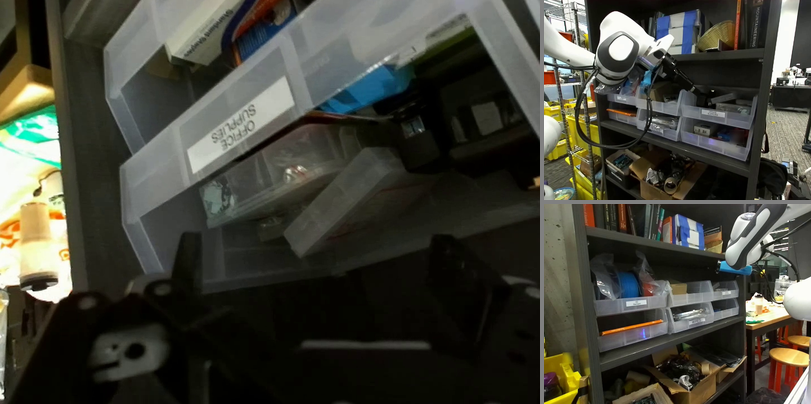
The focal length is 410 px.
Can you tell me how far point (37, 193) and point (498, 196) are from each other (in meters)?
0.95

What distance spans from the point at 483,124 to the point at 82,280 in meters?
0.29

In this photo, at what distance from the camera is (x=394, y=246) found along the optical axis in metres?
0.44

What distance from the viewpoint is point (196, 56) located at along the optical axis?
36.9 centimetres

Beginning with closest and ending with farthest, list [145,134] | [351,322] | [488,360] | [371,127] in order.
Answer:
1. [488,360]
2. [371,127]
3. [145,134]
4. [351,322]

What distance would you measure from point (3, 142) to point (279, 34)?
24.71 inches

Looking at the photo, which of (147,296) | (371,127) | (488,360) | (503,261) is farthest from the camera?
(503,261)

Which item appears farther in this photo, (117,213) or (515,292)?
(117,213)

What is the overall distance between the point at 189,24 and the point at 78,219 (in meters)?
0.17

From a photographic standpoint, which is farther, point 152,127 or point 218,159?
point 152,127

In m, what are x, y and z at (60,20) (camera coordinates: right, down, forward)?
(-0.190, -0.166, 0.363)

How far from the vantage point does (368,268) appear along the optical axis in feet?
1.67

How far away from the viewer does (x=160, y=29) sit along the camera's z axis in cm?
31.6

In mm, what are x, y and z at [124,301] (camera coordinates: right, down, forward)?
(-41, 28, 113)

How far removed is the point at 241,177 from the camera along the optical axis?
324mm

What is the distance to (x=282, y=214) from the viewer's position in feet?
1.26

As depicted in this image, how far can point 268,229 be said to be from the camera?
400 mm

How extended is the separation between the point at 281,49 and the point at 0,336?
2077mm

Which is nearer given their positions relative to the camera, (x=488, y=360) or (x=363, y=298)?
(x=488, y=360)

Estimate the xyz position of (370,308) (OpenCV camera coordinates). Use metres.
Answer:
(0.121, 0.130, 0.509)

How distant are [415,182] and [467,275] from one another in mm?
218

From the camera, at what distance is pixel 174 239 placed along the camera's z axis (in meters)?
0.34

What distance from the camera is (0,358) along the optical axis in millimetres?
1743
